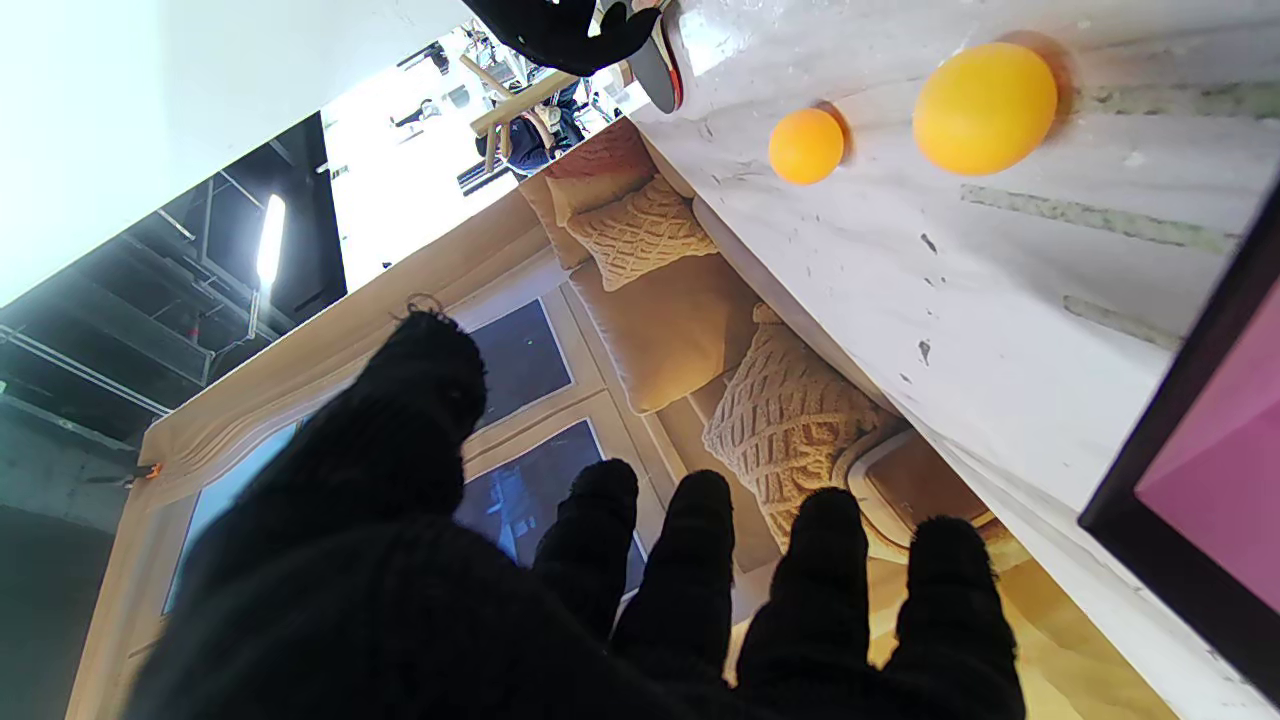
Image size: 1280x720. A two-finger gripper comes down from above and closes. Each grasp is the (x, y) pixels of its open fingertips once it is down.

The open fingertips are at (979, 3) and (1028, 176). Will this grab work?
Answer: Yes

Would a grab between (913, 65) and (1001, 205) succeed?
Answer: No

